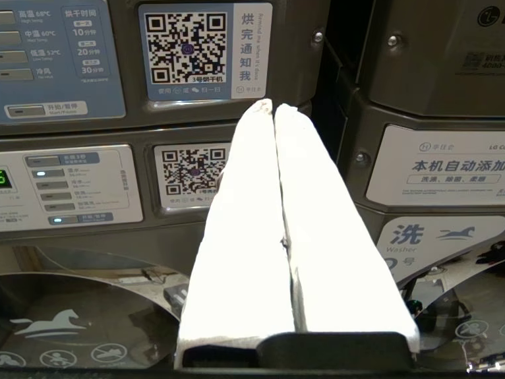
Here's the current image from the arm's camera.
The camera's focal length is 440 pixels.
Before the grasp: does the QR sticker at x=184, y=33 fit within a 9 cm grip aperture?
Yes.
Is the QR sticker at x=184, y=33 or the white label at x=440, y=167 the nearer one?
It looks like the QR sticker is nearer.
